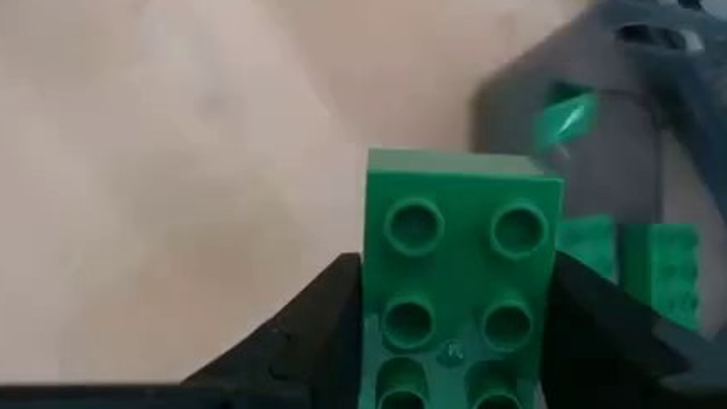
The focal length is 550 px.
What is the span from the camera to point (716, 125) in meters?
0.263

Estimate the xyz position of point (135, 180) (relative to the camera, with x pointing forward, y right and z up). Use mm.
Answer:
(203, -84, 9)

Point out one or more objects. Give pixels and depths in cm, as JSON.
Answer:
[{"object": "dark grey bin", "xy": [685, 160], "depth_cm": 28.9}, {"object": "green studded block", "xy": [458, 236], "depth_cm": 8.5}]

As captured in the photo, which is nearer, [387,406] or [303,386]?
[303,386]

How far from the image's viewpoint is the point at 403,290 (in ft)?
0.290

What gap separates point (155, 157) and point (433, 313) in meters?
0.153

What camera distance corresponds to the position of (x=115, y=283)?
20.1 centimetres

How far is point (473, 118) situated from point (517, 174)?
171mm

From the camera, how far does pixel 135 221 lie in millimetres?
203

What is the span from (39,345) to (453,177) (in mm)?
176

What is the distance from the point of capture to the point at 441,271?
0.087m

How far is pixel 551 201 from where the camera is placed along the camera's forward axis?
3.29 inches

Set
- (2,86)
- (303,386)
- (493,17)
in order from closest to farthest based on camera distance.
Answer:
(303,386)
(2,86)
(493,17)

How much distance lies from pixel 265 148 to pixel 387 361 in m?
0.142

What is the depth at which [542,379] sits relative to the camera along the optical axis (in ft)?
0.292

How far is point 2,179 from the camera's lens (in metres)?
0.190

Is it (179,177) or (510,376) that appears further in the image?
(179,177)

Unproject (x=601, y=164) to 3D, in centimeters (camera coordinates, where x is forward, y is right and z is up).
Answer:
(27.0, 12.1, 2.1)
